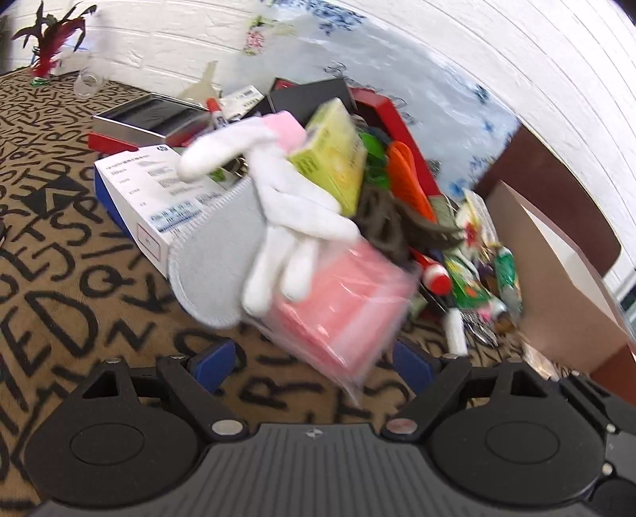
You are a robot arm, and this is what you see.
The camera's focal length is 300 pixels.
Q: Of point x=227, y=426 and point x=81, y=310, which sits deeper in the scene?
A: point x=81, y=310
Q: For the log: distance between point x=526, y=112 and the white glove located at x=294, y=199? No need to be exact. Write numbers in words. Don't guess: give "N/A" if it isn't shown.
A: fifty-one centimetres
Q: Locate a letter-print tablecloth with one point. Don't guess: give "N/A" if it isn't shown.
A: x=80, y=286
